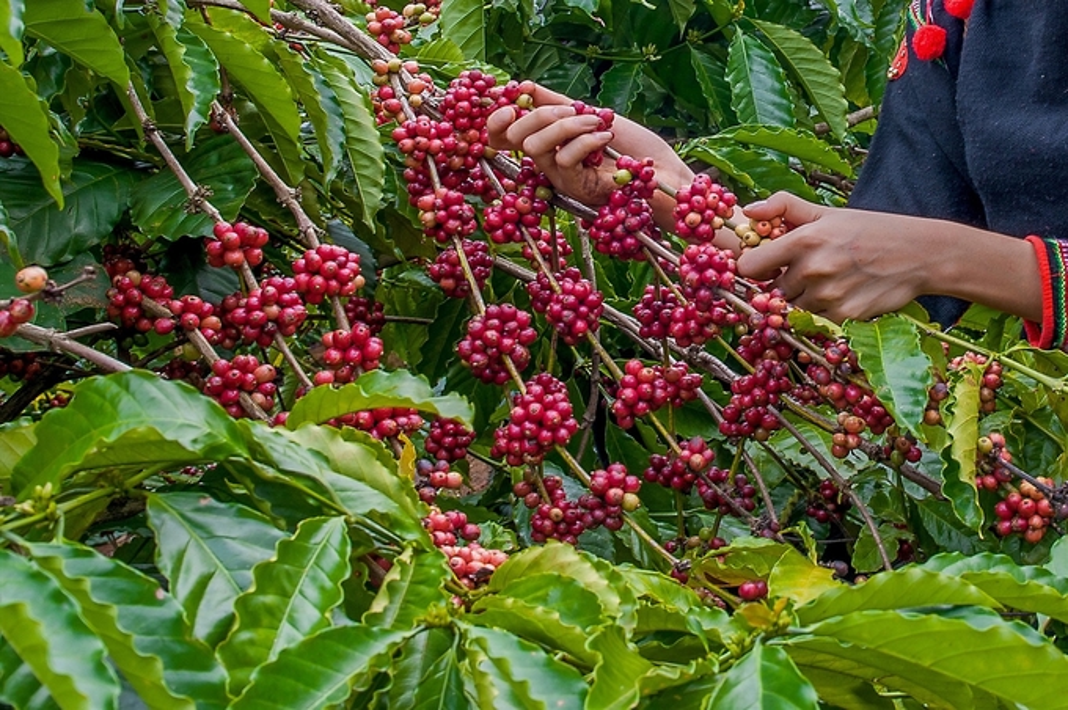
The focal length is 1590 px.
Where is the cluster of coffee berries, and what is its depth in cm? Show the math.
Location: (625, 212)
Edges: (613, 256), (641, 161)
Size in pixels = sqrt((641 - 613)^2 + (256 - 161)^2) = 99 px
True size: about 8.2 cm
Distance from the camera = focal length * true size / size in pixels = 1590 * 8.2 / 99 = 131.7 cm
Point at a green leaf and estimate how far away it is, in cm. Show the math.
Location: (126, 429)
Edges: (16, 464), (223, 412)
Size in pixels = sqrt((223 - 16)^2 + (464 - 412)^2) = 213 px
True size: about 12.5 cm
Distance from the camera = focal length * true size / size in pixels = 1590 * 12.5 / 213 = 93.3 cm
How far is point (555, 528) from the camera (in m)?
1.264
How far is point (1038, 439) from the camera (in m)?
1.404
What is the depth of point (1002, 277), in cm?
139.5
